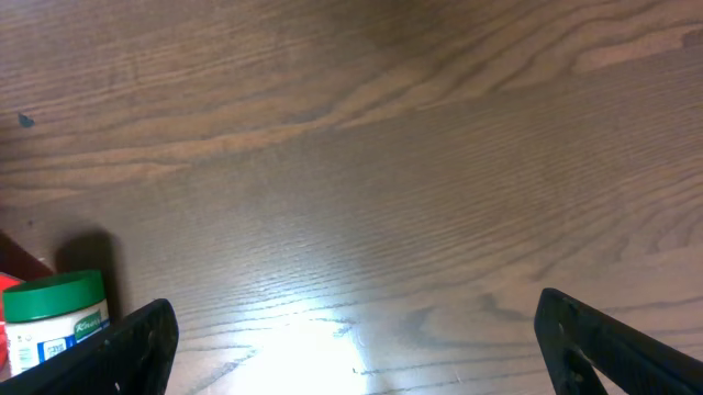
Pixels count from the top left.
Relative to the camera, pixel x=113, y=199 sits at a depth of 331 mm.
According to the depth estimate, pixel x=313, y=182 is 329 mm from the camera.
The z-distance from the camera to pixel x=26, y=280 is 333 mm.
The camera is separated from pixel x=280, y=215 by 331 mm.
